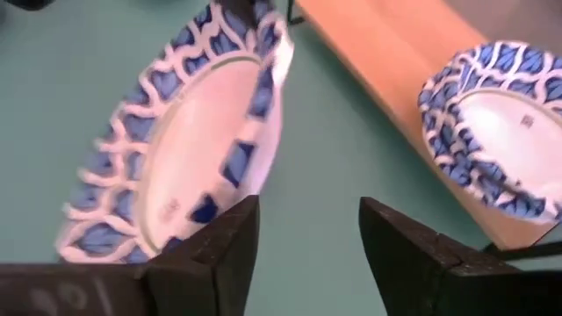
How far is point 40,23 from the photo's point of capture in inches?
16.43

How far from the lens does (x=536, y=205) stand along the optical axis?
0.697 ft

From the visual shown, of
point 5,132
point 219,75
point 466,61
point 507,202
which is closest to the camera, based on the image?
point 219,75

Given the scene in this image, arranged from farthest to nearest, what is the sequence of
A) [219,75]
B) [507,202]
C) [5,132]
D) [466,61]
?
[5,132]
[466,61]
[507,202]
[219,75]

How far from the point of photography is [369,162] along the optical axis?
0.34 m

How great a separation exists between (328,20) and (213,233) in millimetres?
377

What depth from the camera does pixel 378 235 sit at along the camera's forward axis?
0.09 m

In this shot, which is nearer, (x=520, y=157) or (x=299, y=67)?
(x=520, y=157)

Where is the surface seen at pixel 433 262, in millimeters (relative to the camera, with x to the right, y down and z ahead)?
(32, 22, 60)

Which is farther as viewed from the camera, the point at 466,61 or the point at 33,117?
the point at 33,117

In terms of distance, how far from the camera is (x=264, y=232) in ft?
0.98

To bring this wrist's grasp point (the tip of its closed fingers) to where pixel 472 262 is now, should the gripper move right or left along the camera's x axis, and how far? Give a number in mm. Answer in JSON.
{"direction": "right", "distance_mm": 29}

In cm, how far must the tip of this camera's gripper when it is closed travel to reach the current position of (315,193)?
21.3

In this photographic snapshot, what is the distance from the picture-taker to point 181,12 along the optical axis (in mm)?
444

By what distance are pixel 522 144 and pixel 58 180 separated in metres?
0.48

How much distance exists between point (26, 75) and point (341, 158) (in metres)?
0.42

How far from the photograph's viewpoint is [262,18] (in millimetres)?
126

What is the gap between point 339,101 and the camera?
381mm

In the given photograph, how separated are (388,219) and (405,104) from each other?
0.28 metres

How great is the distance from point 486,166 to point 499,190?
0.02 m

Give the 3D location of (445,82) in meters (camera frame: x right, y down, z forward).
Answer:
(0.147, -0.070, 0.255)

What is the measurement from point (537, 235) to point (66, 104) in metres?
0.54

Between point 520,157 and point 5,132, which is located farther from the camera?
point 5,132

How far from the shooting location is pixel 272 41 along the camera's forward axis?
0.399ft

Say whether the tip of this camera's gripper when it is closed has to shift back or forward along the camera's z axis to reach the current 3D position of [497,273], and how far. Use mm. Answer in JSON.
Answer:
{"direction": "back", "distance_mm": 64}

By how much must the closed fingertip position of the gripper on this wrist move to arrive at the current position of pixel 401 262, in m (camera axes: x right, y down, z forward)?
(0.020, 0.008, -0.036)

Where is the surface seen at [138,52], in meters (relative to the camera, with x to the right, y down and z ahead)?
(-0.206, -0.153, 0.402)
